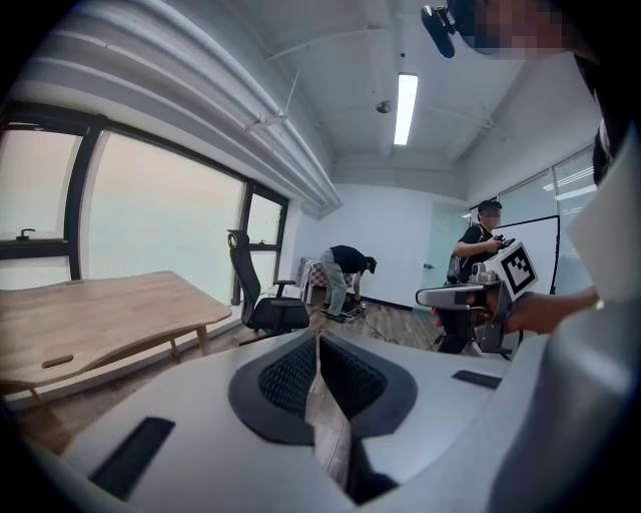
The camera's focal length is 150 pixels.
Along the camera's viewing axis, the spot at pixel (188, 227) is 1.2 m out.
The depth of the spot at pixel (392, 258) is 2.9 m.
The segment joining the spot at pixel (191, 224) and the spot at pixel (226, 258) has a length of 0.6 m.
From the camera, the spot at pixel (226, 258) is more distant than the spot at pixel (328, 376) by 1.6 m.
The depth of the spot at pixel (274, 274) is 2.7 m.
